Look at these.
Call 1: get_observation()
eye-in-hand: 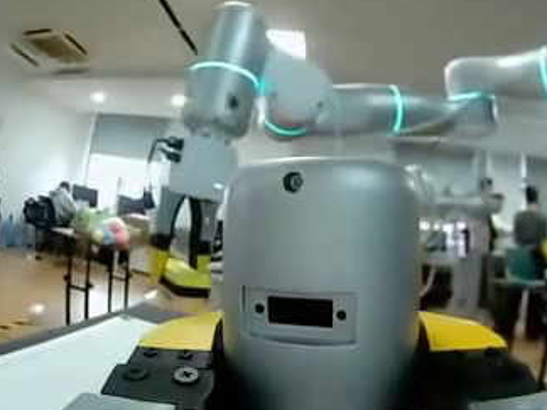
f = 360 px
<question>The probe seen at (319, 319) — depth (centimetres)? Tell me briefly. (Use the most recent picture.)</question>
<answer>Maybe 7 centimeters.</answer>
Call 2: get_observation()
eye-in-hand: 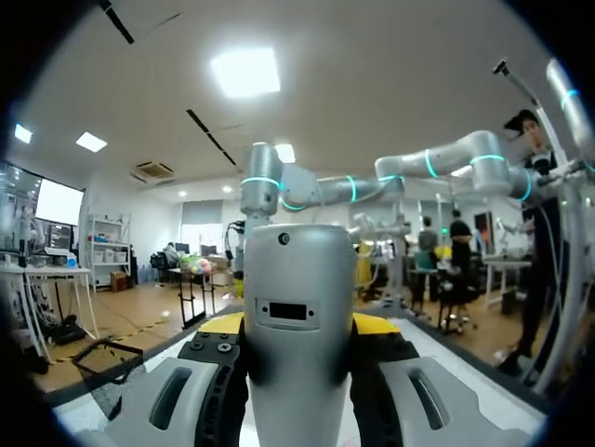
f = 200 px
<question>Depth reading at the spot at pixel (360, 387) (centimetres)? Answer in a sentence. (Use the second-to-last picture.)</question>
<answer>I'd say 7 centimeters.</answer>
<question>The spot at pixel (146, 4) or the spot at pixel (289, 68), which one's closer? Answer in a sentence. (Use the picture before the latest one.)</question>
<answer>The spot at pixel (289, 68) is in front.</answer>
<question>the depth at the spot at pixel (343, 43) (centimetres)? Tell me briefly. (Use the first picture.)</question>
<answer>Approximately 295 centimeters.</answer>
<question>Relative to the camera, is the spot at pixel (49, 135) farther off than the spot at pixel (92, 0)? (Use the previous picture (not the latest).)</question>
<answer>Yes</answer>
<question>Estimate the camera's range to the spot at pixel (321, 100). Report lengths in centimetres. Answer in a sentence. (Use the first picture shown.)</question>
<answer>I'd estimate 54 centimeters.</answer>
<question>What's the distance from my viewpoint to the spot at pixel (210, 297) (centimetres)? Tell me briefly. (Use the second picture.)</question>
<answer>Roughly 312 centimeters from the viewpoint.</answer>
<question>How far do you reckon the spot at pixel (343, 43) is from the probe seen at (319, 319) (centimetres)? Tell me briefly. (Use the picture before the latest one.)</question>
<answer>329 centimeters or so.</answer>
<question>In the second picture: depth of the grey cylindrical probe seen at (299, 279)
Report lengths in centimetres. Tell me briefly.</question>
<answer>7 centimeters.</answer>
